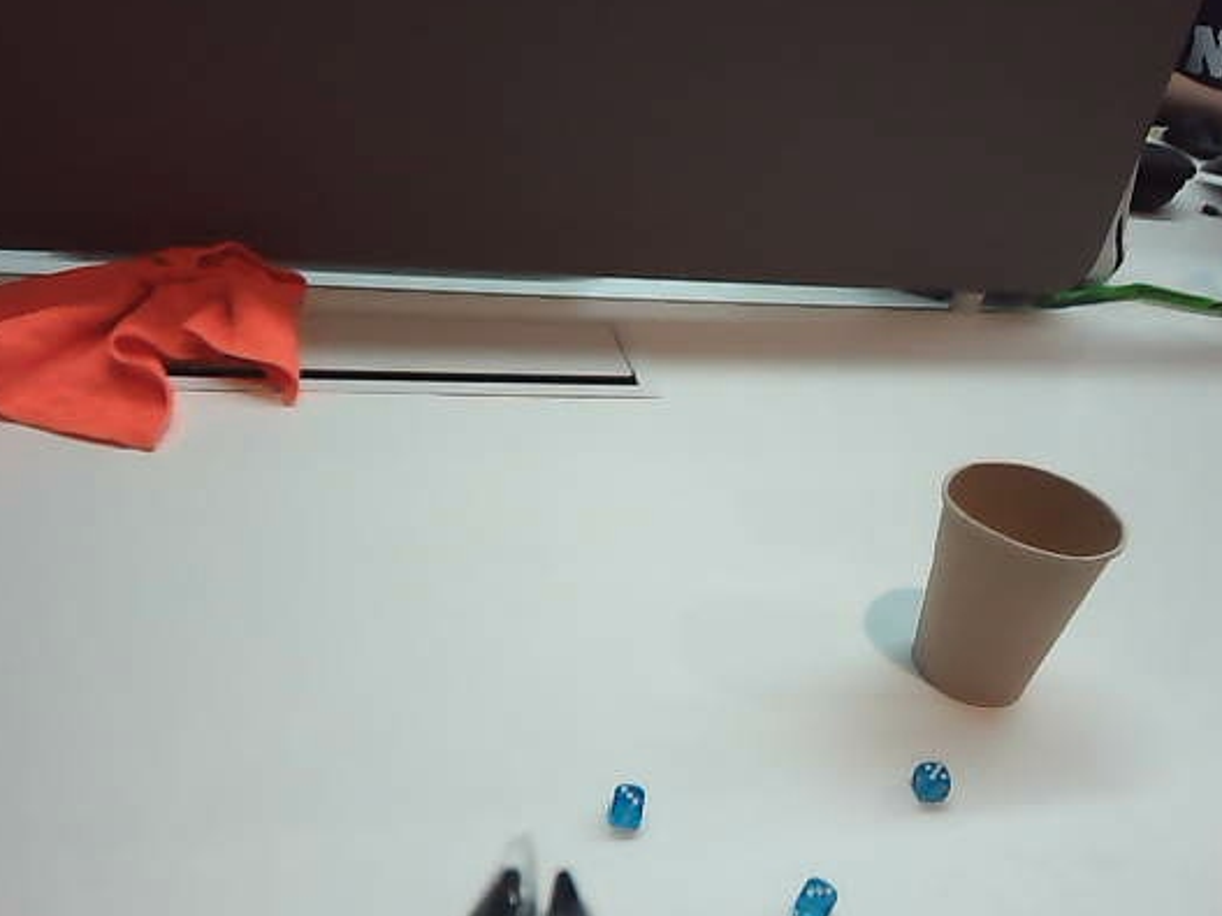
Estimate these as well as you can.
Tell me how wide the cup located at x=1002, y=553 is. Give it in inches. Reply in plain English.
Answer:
About 2.6 in across.
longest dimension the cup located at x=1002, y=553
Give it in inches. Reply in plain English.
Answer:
4.3 in or so.
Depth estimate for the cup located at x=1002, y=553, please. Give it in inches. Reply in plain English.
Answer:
17.1 in.
